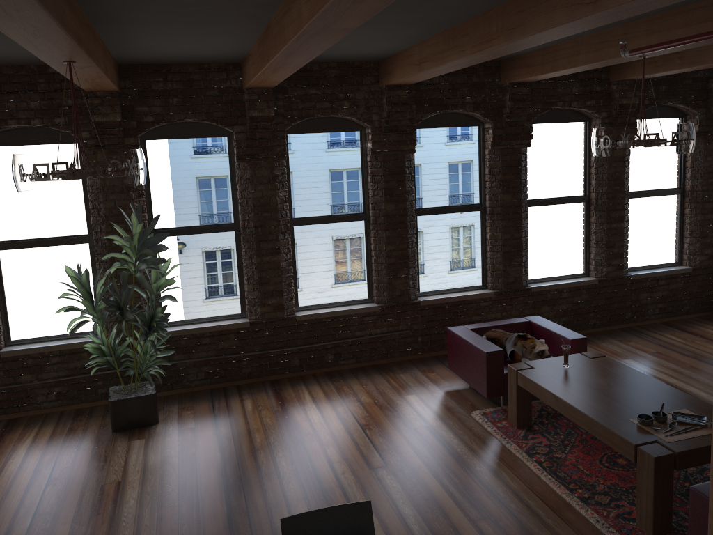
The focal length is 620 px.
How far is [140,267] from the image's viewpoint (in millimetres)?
5398

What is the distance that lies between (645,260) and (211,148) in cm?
578

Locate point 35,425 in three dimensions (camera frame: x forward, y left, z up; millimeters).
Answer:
(5929, 3082, -1790)

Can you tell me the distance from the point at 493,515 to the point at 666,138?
3131 millimetres

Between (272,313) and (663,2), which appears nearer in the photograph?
(663,2)

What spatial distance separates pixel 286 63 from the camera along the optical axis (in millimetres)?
4542

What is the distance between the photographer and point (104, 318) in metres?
5.80

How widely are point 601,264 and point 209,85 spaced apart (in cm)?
523

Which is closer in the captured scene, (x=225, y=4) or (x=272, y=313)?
(x=225, y=4)

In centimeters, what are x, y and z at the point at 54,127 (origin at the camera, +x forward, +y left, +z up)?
(586, 287, 106)

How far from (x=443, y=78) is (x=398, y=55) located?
993mm

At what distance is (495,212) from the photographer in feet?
24.1

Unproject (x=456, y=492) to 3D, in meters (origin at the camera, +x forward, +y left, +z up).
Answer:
(4.44, -0.72, -1.83)

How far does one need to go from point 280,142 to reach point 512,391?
336cm

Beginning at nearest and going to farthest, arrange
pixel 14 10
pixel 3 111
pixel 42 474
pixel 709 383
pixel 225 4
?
1. pixel 14 10
2. pixel 225 4
3. pixel 42 474
4. pixel 3 111
5. pixel 709 383

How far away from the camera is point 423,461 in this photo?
16.1ft

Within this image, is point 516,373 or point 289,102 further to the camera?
point 289,102

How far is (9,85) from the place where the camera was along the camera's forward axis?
572 cm

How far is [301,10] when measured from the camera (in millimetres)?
3277

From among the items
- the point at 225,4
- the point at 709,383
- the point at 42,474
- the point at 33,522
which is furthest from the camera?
the point at 709,383

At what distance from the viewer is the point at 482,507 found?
4.25 metres

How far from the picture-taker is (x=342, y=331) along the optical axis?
6.97 m

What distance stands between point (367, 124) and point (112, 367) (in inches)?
141
